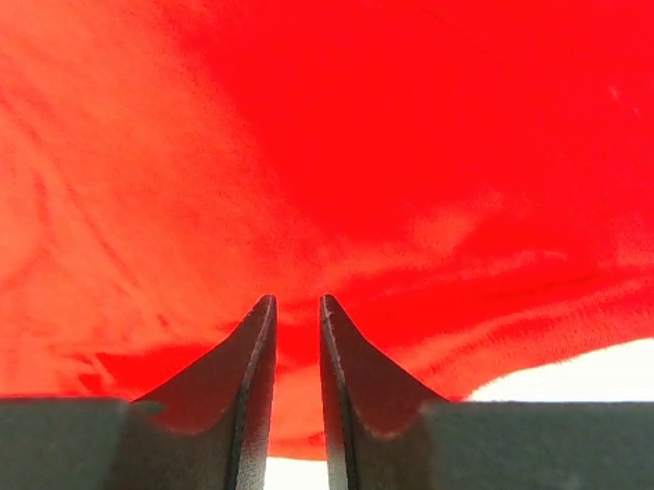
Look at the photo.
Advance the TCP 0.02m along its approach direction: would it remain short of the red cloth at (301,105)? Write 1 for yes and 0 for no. 1
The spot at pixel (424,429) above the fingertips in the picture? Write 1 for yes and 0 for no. 0
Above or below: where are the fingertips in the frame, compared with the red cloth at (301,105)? below
